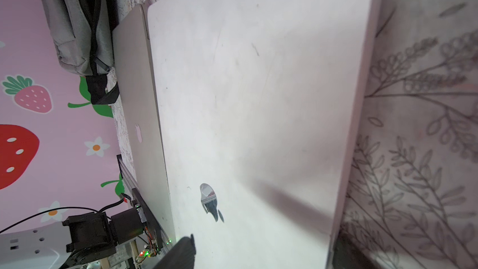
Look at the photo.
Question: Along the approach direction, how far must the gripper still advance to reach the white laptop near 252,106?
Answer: 4.1 centimetres

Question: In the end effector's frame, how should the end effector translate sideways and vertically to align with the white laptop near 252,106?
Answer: Left by 0.6 centimetres; up by 5.6 centimetres

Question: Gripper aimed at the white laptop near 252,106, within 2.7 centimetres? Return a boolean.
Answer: False

